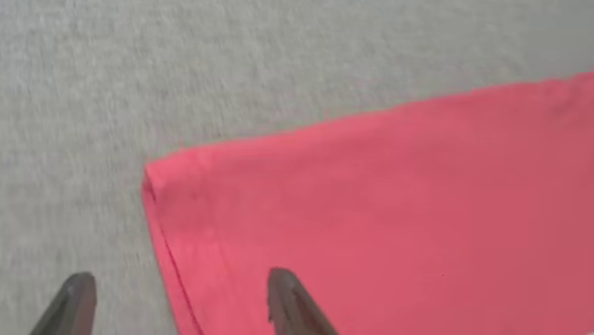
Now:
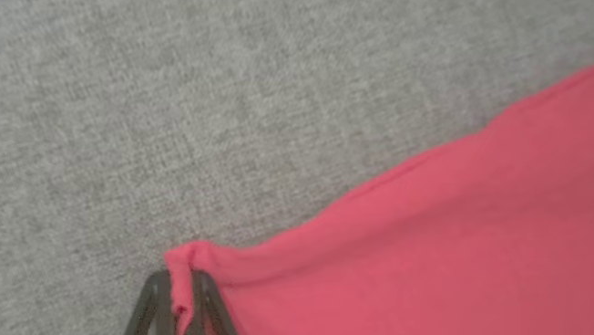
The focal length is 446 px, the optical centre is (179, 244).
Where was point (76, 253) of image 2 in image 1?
[147, 126]
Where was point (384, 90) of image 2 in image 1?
[332, 83]
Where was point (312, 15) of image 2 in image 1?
[297, 39]
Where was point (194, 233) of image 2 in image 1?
[218, 131]
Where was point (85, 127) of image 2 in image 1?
[164, 62]
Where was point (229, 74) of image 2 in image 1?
[248, 56]
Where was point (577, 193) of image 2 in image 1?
[440, 159]
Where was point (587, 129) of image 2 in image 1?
[446, 127]
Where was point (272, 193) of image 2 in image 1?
[266, 120]
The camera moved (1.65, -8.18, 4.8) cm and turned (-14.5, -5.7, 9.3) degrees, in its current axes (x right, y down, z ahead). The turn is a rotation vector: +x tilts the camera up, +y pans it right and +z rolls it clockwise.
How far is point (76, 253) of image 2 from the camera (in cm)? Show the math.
In image 1: (147, 126)
Lens distortion: small
With the camera's turn undone = (147, 126) rotated by (14.5, 5.7, -9.3) degrees = (160, -1)
Disparity in y = -1 - 253 = -254 px
Pixels from centre = -1 - 244 = -245 px
Depth = (focal length * move down - pixels from centre * move ahead) / disparity = (446 * (-8.18) - (-245) * 4.8) / (-254) = (-3648.28 - (-1176)) / (-254) = -2472.28 / (-254) = 9.7 cm
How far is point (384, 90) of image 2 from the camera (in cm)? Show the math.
In image 1: (332, 83)
Lens distortion: small
With the camera's turn undone = (332, 83) rotated by (14.5, 5.7, -9.3) degrees = (367, -104)
Disparity in y = -104 - 90 = -194 px
Pixels from centre = -104 - 244 = -348 px
Depth = (focal length * move down - pixels from centre * move ahead) / disparity = (446 * (-8.18) - (-348) * 4.8) / (-194) = (-3648.28 - (-1670.4)) / (-194) = -1977.88 / (-194) = 10.2 cm
